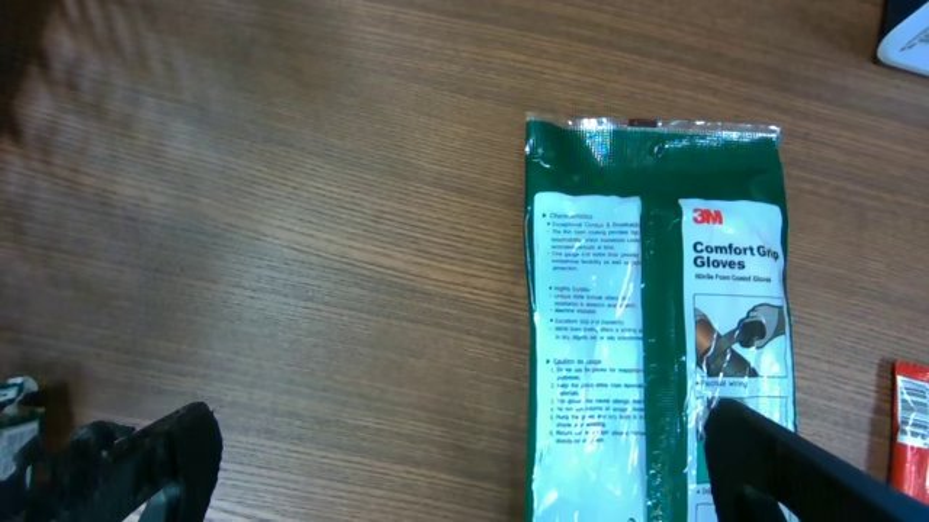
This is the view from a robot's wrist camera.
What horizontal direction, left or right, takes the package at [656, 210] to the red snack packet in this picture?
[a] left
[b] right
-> [b]
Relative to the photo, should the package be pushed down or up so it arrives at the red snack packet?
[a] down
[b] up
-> [a]
